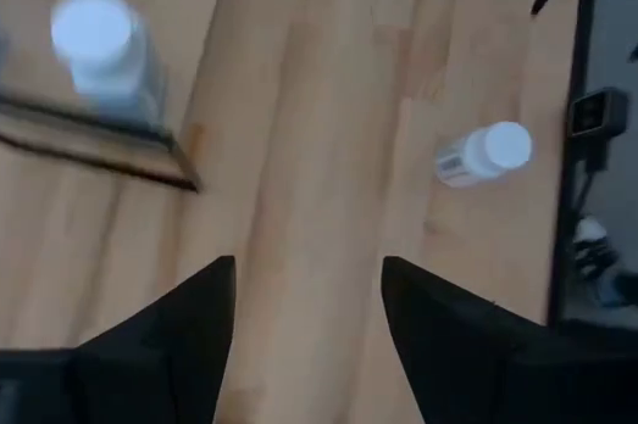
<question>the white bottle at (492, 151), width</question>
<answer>Roughly 4.8 cm</answer>
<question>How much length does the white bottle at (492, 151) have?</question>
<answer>Roughly 9.6 cm</answer>
